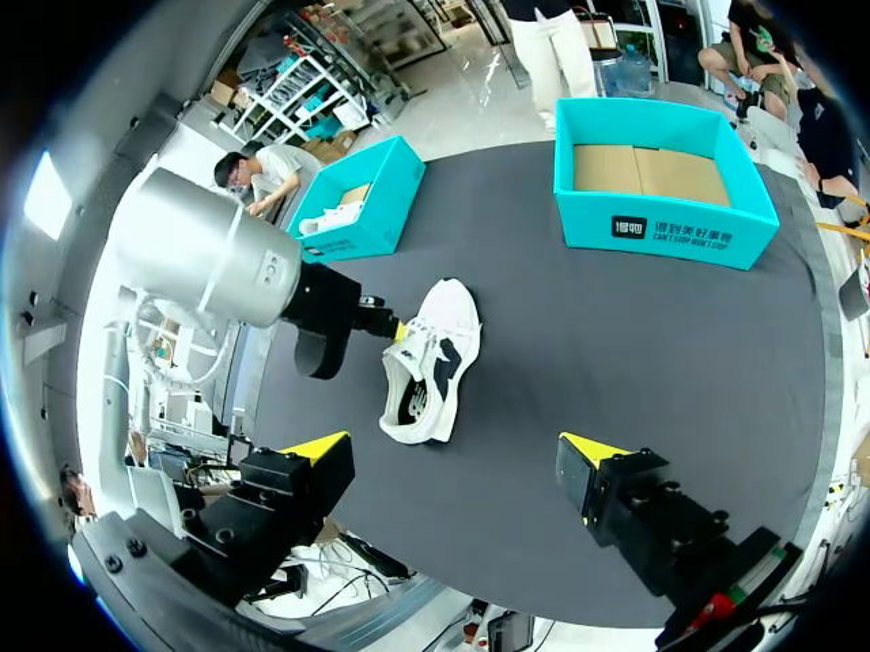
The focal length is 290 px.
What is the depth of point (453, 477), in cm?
44.2
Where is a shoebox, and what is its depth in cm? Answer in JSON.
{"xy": [388, 166], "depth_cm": 58.5}
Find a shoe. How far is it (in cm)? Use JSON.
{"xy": [424, 366], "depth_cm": 41.6}
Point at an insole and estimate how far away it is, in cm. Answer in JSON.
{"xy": [412, 406], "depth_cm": 46.1}
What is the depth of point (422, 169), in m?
0.696
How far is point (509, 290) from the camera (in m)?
0.495
